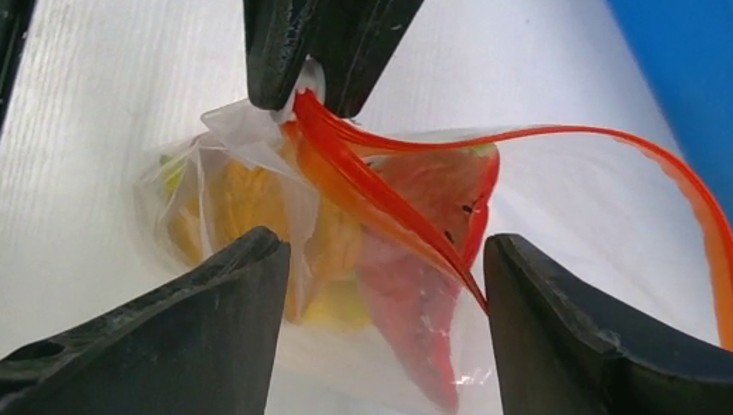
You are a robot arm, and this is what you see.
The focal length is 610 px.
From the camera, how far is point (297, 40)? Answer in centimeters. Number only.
11.7

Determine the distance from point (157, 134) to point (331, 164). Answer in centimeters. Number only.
24.1

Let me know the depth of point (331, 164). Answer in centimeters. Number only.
13.3

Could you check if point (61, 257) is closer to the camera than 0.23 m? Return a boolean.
false

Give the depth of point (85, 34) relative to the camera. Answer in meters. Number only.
0.333

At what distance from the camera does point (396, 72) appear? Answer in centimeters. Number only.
39.2

